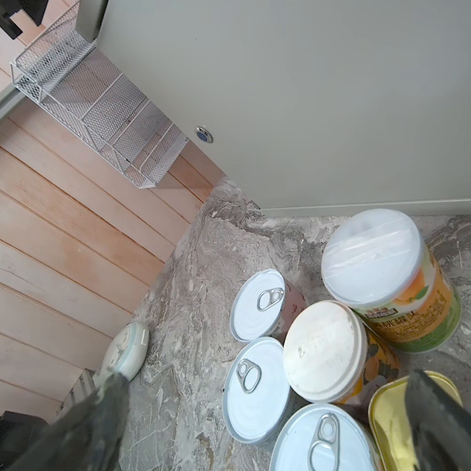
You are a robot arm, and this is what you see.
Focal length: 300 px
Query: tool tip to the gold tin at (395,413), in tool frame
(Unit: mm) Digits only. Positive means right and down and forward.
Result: (81, 93, 49)
